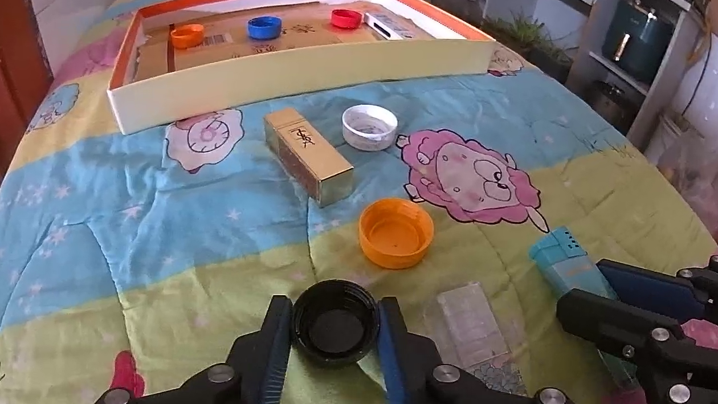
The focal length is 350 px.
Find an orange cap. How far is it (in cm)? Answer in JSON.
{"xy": [395, 229], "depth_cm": 14.9}
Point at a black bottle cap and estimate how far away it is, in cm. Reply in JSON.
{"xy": [335, 317], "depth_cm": 12.4}
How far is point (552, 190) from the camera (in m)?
0.181
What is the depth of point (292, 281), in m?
0.136
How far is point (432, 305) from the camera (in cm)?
13.0
